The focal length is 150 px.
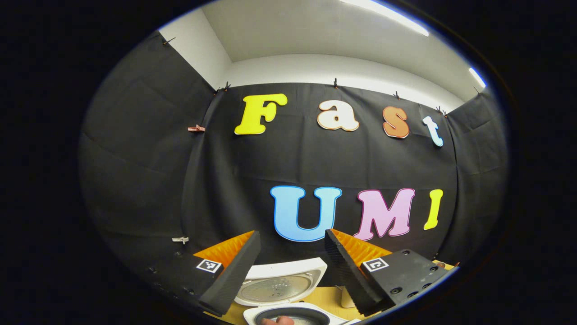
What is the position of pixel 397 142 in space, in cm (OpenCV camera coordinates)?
(62.1, -14.0, 65.1)

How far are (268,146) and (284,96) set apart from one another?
1.280 feet

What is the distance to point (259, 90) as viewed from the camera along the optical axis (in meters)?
0.83

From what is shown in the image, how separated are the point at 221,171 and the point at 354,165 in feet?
2.19

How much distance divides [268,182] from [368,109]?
2.462ft

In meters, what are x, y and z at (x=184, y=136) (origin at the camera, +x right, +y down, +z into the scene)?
(-0.585, -0.176, 0.636)

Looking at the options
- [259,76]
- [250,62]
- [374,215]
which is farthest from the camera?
[250,62]

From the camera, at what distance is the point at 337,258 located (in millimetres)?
93

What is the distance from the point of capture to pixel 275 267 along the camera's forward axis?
0.757 ft

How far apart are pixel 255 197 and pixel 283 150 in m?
0.28

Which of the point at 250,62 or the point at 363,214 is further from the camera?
the point at 250,62

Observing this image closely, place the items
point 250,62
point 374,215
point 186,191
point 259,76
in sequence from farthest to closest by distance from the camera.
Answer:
point 250,62 > point 259,76 > point 186,191 > point 374,215

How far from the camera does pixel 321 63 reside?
0.92m

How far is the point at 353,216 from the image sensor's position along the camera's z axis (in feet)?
1.88

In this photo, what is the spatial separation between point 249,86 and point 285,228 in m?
1.01

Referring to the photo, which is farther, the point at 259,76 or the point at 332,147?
the point at 259,76

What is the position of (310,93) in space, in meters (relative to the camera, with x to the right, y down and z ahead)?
(0.135, -0.505, 0.796)

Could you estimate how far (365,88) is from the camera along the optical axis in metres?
0.80

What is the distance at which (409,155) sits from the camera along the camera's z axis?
621 mm

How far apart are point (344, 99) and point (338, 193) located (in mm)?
629

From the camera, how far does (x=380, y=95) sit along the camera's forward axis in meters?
0.75

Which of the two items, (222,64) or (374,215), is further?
(222,64)

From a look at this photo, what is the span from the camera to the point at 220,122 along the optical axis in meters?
0.78
